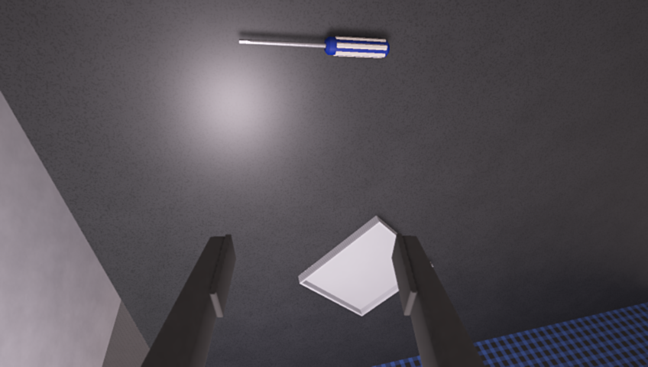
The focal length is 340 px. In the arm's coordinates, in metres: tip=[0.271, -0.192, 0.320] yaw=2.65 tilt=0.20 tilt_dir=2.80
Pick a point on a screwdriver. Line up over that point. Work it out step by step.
Screwdriver: at (337, 46)
Spot straight below the gripper: (265, 66)
Error right in the picture ≈ 0.072 m
Error up in the picture ≈ 0.023 m
Picture right, in the arm's axes = (cos(yaw), sin(yaw)) = (cos(2.65), sin(2.65)) = (-0.882, 0.472)
Picture up, in the arm's axes = (-sin(yaw), cos(yaw)) = (-0.472, -0.882)
Move = error right · picture right + error up · picture up = 0.072 · (-0.882, 0.472) + 0.023 · (-0.472, -0.882) = (-0.074, 0.014) m
Goal = tip + move = (0.271, -0.192) + (-0.074, 0.014) = (0.197, -0.178) m
Distance to move = √((-0.074)² + 0.014²) = 0.075 m
Already lined up (within 0.02 m)? 0.075 ≥ 0.02, so no
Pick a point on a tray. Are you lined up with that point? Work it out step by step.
Tray: at (357, 269)
Spot straight below the gripper: (265, 66)
Error right in the picture ≈ 0.125 m
Error up in the picture ≈ -0.347 m
Picture right, in the arm's axes = (cos(yaw), sin(yaw)) = (cos(2.65), sin(2.65)) = (-0.882, 0.472)
Picture up, in the arm's axes = (-sin(yaw), cos(yaw)) = (-0.472, -0.882)
Move = error right · picture right + error up · picture up = 0.125 · (-0.882, 0.472) + (-0.347) · (-0.472, -0.882) = (0.054, 0.365) m
Goal = tip + move = (0.271, -0.192) + (0.054, 0.365) = (0.325, 0.173) m
Distance to move = √(0.054² + 0.365²) = 0.369 m
Lined up (within 0.02 m)? 0.369 ≥ 0.02, so no
